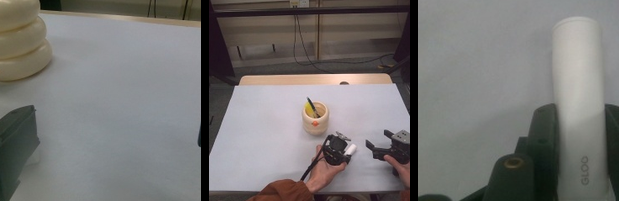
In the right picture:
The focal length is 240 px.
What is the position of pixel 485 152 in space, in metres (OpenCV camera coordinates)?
(-0.014, 0.023, 0.109)

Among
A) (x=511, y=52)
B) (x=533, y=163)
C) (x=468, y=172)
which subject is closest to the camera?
(x=533, y=163)

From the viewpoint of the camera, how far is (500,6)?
137mm

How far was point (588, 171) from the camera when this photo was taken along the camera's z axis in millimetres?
76

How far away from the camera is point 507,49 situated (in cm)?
12.8

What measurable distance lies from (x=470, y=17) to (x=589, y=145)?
0.093 metres

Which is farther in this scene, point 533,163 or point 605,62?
point 605,62

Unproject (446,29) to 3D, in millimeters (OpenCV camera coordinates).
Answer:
(-35, -35, 129)

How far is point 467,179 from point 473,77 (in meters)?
0.047

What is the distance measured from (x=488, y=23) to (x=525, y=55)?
0.084 ft

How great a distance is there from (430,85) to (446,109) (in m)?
0.014

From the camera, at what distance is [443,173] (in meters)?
0.105

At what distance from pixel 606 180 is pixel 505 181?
37 millimetres

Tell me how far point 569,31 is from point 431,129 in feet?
0.234

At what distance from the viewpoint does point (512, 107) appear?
0.383ft

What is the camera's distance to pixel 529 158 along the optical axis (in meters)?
0.069

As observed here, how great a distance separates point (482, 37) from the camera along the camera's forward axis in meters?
0.129

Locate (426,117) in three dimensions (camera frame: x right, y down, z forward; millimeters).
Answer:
(-40, 7, 113)

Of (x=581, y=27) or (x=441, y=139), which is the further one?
(x=441, y=139)

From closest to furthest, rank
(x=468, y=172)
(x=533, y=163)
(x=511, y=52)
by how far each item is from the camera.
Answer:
(x=533, y=163), (x=468, y=172), (x=511, y=52)

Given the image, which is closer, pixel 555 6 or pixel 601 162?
pixel 601 162

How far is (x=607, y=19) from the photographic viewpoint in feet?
0.459

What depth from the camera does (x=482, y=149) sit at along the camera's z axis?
10.9 cm
